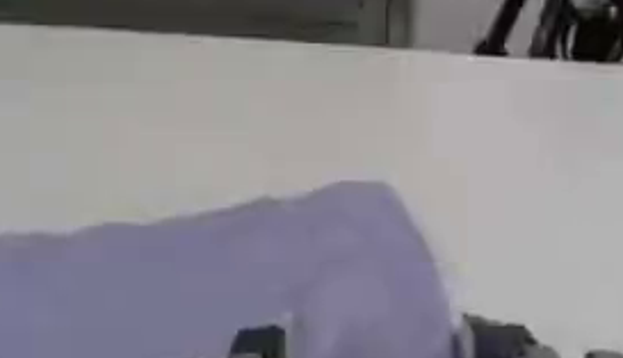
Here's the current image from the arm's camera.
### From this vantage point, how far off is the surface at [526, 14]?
111.4 cm.

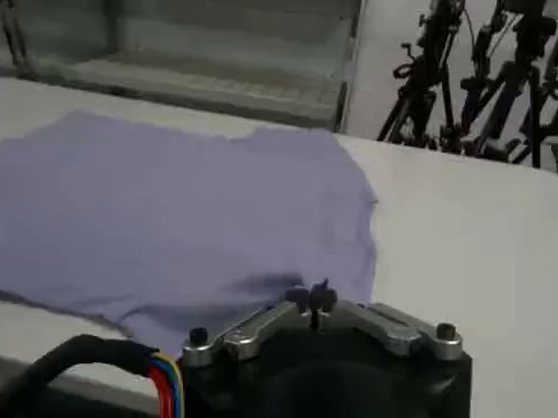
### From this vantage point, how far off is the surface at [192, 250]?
41.3 cm.

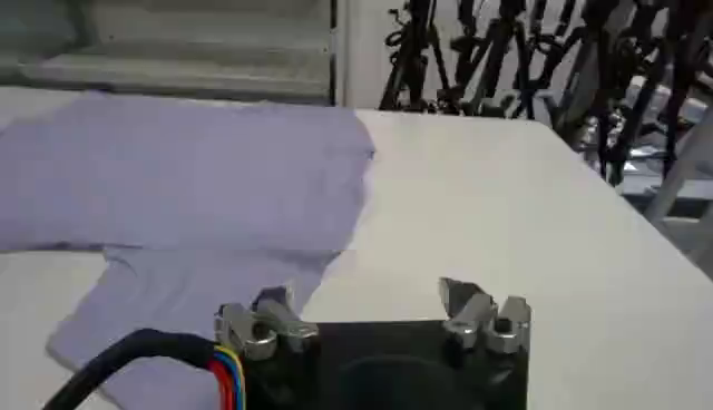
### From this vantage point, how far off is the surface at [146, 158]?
50.7 cm.

